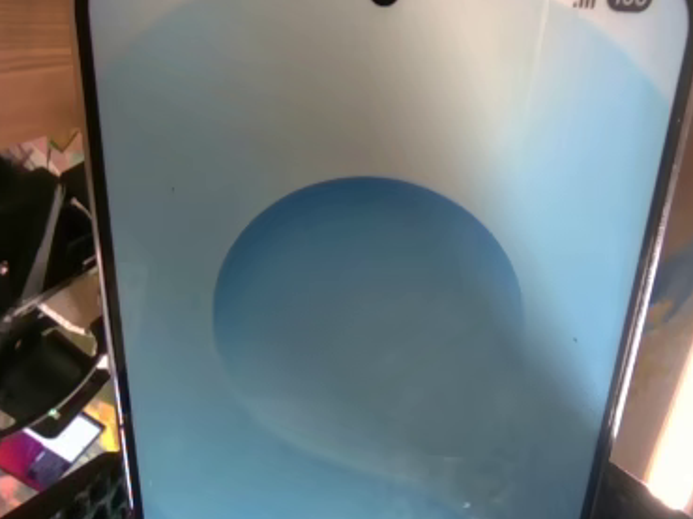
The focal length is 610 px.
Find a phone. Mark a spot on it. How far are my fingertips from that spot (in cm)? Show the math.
Where the fingertips would meet: at (363, 487), depth ≈ 9.5 cm
Phone: at (388, 107), depth ≈ 6.9 cm
Forward = object depth - fingertip depth = 6.9 - 9.5 = -2.6 cm
Right of the fingertips ≈ 0.3 cm
Down from the fingertips ≈ -5.2 cm
Straight-line distance = sqrt(forward^2 + right^2 + down^2) = sqrt((-2.6)^2 + 0.3^2 + (-5.2)^2) = 5.8 cm
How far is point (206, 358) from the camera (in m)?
0.081
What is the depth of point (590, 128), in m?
0.069
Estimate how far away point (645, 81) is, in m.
0.067
